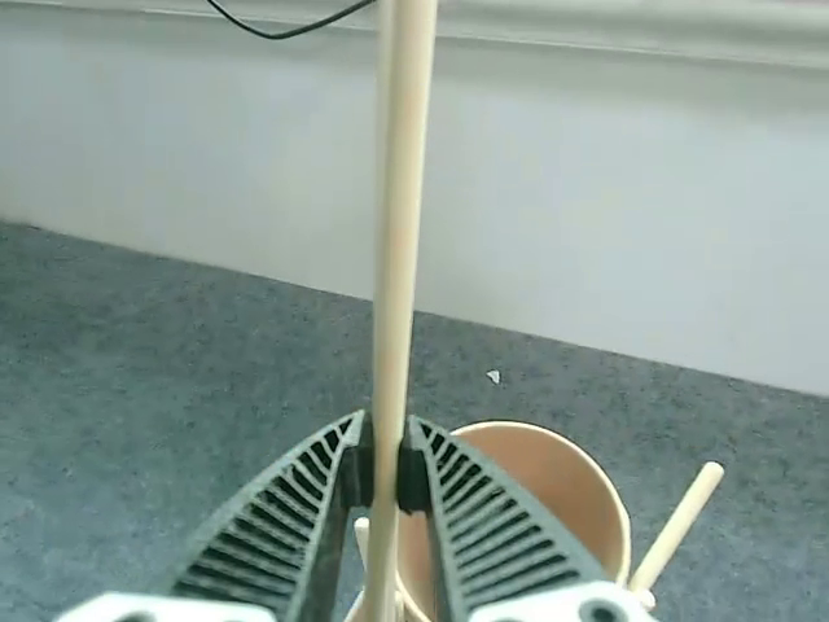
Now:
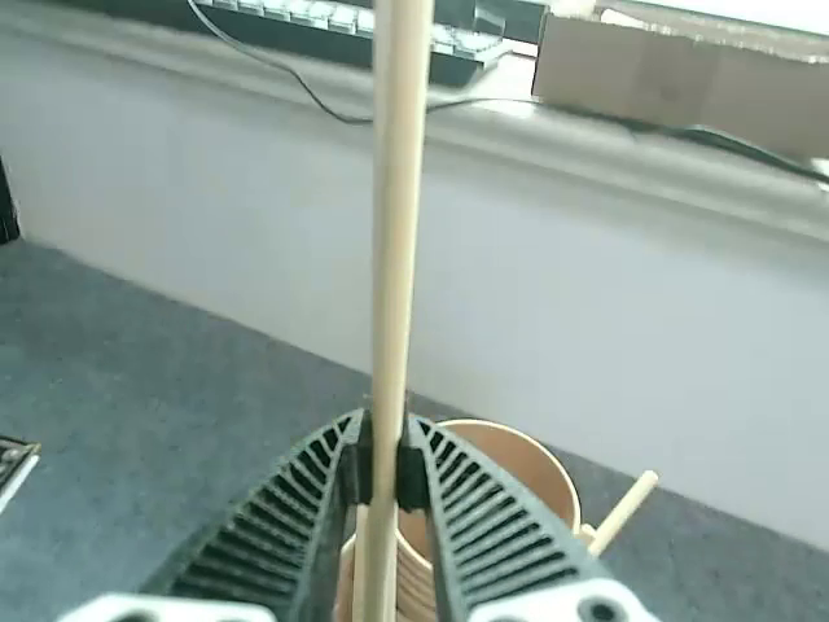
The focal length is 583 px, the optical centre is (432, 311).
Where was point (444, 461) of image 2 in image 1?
on the gripper
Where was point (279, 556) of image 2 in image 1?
on the gripper
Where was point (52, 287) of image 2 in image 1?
[34, 267]
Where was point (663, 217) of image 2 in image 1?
[693, 74]
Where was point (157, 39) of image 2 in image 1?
out of view
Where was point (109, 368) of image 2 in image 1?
[109, 349]
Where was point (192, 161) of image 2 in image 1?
[125, 105]
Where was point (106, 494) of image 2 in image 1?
[131, 490]
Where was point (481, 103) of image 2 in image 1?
out of view
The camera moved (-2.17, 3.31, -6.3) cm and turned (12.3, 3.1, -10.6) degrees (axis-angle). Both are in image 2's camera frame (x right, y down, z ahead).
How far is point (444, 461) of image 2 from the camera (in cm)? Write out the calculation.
Match in image 1: it moves with the camera, so can't triangulate
Estimated depth: about 10.9 cm
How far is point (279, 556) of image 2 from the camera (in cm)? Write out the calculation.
Match in image 1: it moves with the camera, so can't triangulate
Estimated depth: about 8.5 cm
